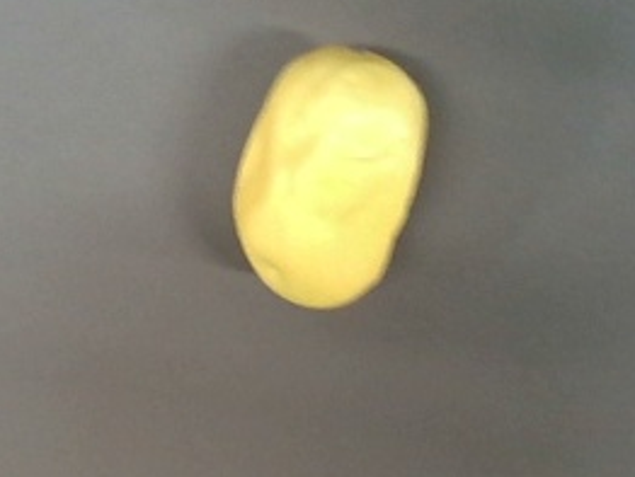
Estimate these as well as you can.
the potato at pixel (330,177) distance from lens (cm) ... 28.6
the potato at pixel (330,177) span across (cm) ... 5.6
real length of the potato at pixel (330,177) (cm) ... 8.5
